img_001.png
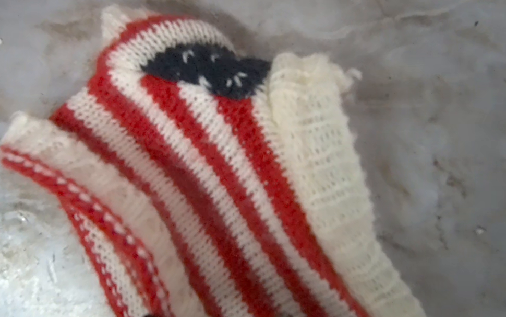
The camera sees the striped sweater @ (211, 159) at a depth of 11.1 cm.
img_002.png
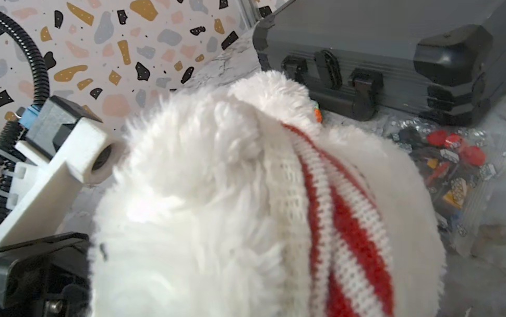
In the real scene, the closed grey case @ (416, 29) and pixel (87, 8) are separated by 59.6 cm, point to point.
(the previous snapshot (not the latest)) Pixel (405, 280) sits 13.0 cm from the camera.
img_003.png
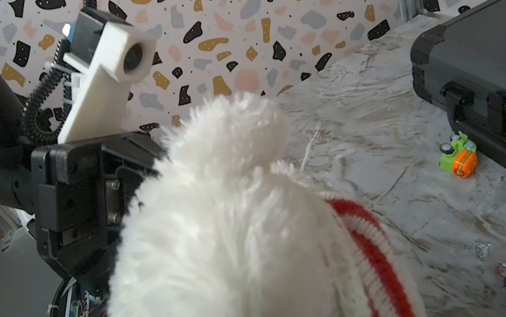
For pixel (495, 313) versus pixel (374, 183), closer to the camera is pixel (495, 313).
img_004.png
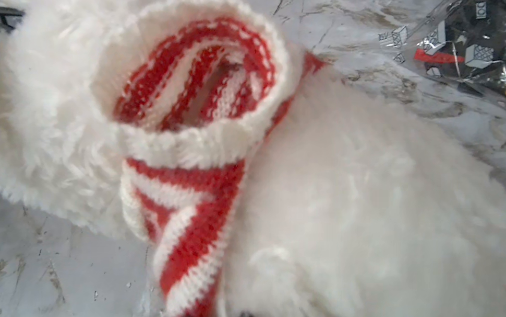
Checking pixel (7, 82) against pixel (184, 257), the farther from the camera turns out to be pixel (7, 82).
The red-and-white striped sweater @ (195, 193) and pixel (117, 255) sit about 20.0 cm from each other.
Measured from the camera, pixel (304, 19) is 33.8 cm away.
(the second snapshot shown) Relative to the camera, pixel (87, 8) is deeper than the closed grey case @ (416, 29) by 26.7 cm.
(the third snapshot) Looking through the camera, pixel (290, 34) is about 78.2 cm away.
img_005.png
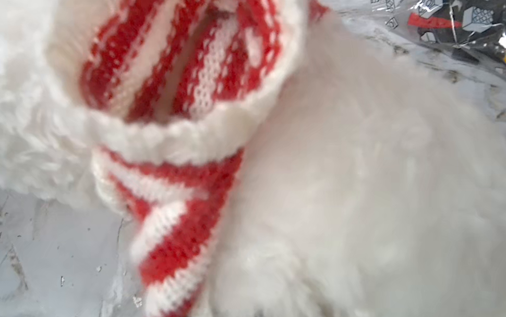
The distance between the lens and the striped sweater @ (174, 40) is 7.7 cm.
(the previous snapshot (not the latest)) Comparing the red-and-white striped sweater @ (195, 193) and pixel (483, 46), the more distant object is pixel (483, 46).
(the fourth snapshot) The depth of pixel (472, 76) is 24.5 cm.
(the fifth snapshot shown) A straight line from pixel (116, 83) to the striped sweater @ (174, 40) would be 1.6 cm long.
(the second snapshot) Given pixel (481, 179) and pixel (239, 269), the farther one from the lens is pixel (481, 179).
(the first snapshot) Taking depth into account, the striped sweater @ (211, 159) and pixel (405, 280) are 7.8 cm apart.
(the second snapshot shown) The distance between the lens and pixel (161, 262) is 7.5 cm.
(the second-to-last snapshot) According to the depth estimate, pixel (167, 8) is 8.9 cm from the camera.
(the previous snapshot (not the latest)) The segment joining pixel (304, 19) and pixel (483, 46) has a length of 15.0 cm.
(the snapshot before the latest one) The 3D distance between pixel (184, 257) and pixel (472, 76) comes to 23.5 cm.
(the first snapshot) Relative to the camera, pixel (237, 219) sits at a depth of 11.4 cm.
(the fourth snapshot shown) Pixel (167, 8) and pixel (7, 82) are 6.5 cm apart.
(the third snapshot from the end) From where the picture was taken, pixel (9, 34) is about 59.3 cm away.
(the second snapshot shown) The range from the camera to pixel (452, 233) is 31.4 cm.
